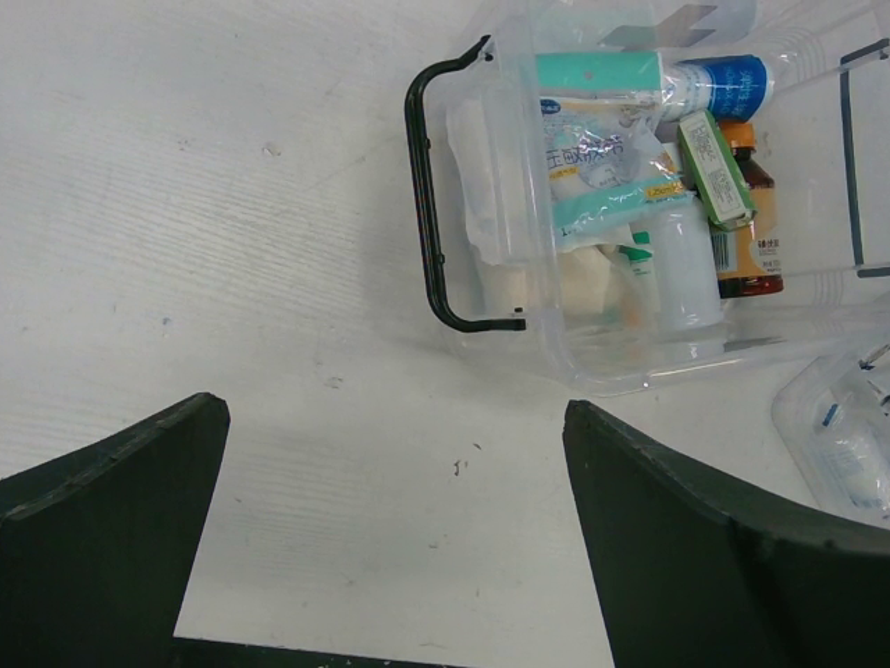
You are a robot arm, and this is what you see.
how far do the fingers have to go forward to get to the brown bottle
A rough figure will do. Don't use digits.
Seventeen centimetres
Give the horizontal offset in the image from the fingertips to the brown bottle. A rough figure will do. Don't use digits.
Right nineteen centimetres
